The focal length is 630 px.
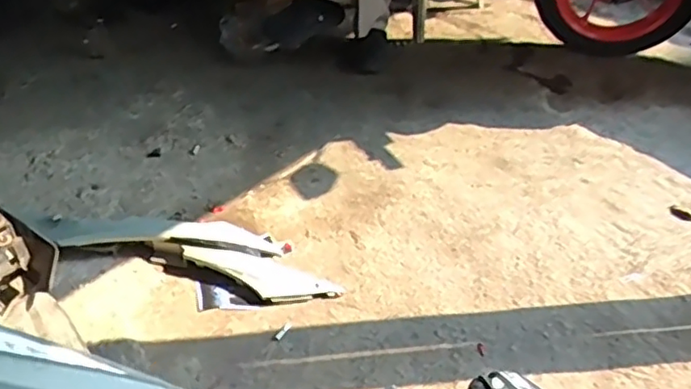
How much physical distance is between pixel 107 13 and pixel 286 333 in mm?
1570

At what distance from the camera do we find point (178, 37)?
216.0 cm

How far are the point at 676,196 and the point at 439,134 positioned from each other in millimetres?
609

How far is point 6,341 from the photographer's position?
49.2 centimetres

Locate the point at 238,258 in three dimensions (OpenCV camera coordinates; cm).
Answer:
(-21.9, 13.2, 129.9)

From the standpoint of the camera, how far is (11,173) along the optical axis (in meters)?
1.549

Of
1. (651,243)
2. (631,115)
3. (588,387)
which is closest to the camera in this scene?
(588,387)

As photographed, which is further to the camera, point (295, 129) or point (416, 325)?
point (295, 129)

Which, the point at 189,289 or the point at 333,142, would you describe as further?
the point at 333,142

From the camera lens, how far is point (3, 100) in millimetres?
1804

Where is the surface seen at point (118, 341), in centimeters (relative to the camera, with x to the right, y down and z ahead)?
(-41.8, 27.1, 116.7)

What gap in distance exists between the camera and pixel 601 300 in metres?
1.273

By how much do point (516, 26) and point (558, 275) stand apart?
4.056 ft

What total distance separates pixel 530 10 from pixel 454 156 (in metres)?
1.014

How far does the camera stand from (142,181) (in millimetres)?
1549

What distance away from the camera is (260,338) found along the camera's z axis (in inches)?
46.60

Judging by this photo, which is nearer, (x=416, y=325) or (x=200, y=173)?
(x=416, y=325)

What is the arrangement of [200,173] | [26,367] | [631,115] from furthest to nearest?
[631,115] > [200,173] > [26,367]

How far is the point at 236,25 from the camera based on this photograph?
2045 millimetres

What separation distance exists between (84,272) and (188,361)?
31.5cm

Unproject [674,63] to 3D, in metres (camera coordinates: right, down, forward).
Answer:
(1.321, -0.527, 2.545)

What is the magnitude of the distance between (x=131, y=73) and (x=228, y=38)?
0.322m

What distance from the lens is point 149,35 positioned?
217.5cm
